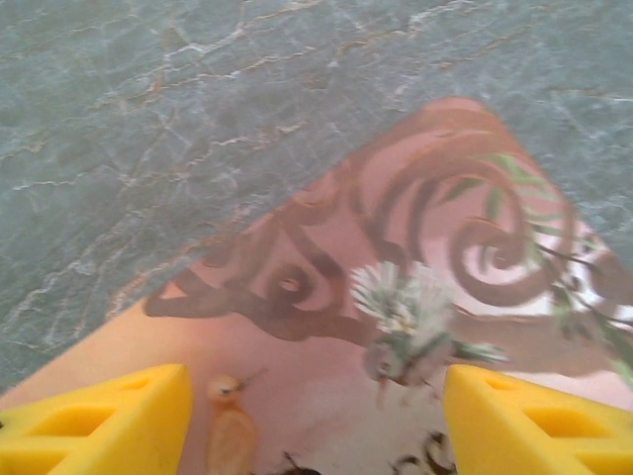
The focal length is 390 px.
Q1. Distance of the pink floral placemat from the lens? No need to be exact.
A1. 4 inches

